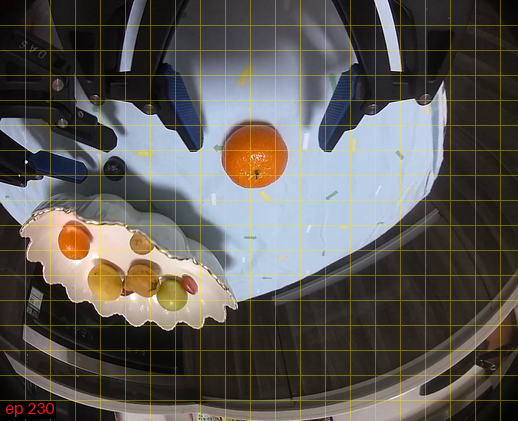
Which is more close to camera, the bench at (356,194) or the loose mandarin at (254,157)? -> The loose mandarin
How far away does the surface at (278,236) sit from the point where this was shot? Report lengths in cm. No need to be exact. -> 24 centimetres
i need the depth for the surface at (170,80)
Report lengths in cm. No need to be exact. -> 6 centimetres
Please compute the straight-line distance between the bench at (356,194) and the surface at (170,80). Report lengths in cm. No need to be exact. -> 20 centimetres
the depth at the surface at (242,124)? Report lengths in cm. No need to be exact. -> 14 centimetres
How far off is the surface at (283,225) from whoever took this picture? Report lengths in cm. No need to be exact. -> 22 centimetres
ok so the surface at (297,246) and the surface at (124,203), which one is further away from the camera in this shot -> The surface at (297,246)
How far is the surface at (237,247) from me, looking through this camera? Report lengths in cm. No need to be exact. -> 24 centimetres
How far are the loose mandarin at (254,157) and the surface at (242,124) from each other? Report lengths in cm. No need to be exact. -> 3 centimetres
